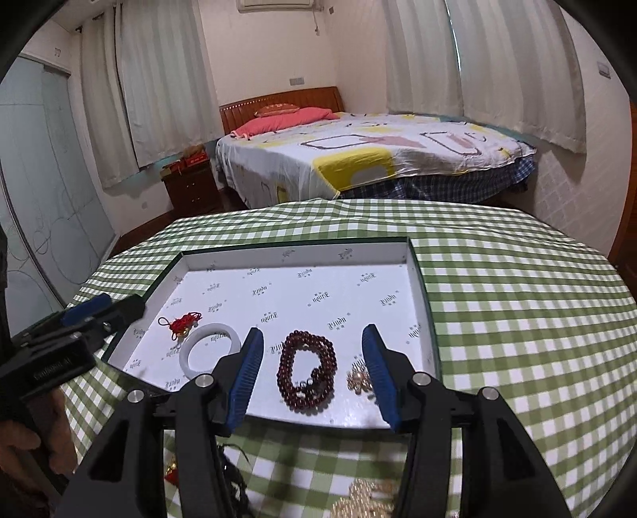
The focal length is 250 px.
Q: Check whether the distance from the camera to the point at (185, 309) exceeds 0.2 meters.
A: Yes.
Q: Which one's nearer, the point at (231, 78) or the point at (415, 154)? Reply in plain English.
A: Closer: the point at (415, 154)
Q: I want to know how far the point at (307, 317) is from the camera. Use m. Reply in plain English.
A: Somewhere near 0.246 meters.
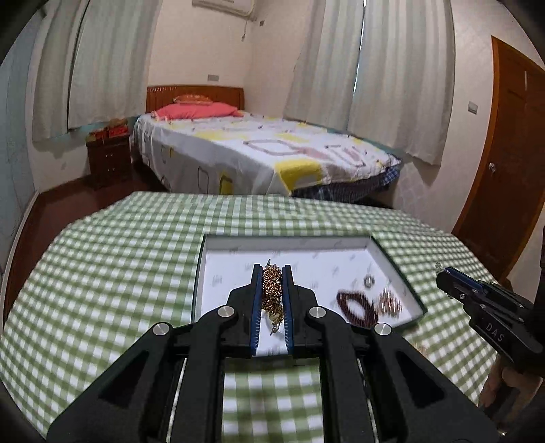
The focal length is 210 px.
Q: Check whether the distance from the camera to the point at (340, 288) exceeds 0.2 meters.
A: Yes.
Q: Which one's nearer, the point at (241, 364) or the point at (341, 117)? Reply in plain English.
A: Closer: the point at (241, 364)
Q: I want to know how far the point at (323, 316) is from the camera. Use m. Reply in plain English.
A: Somewhere near 0.070 meters.
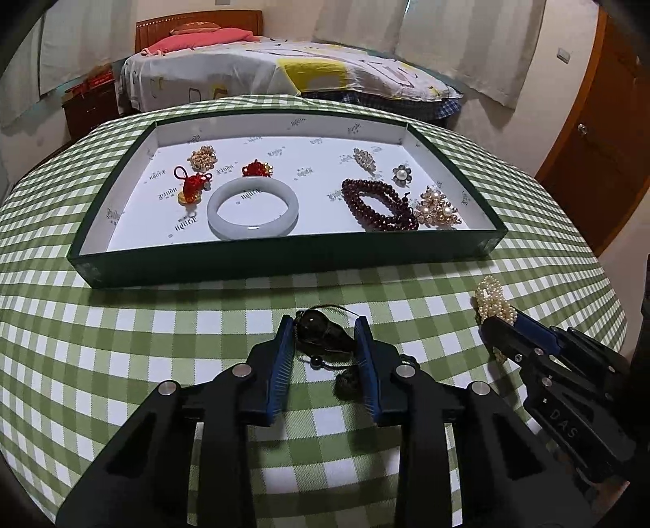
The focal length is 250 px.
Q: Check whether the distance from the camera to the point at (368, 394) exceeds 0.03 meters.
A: Yes.
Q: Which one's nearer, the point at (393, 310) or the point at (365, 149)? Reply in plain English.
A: Closer: the point at (393, 310)
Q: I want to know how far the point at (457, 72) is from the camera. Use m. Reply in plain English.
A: Somewhere near 1.059 meters.
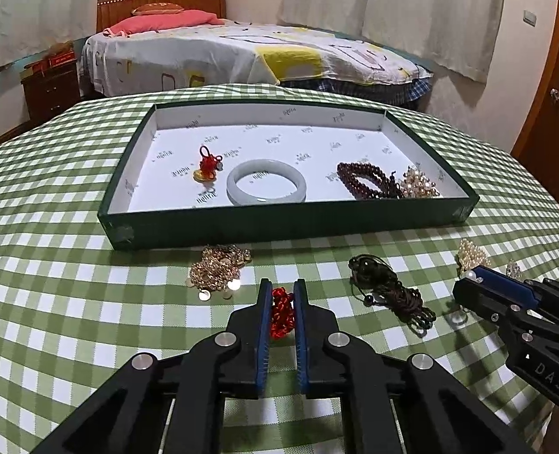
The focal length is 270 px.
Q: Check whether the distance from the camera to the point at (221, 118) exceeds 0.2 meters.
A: Yes.
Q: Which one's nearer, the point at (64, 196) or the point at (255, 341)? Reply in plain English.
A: Closer: the point at (255, 341)
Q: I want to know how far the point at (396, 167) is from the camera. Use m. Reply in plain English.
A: Somewhere near 0.296 meters.
